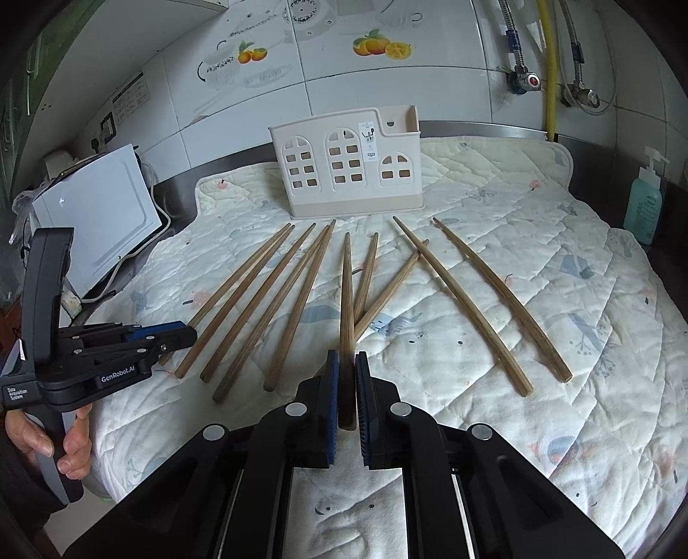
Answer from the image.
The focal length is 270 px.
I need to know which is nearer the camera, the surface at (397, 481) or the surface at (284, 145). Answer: The surface at (397, 481)
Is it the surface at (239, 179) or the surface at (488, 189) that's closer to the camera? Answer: The surface at (488, 189)
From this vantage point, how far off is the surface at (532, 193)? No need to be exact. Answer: 34 centimetres
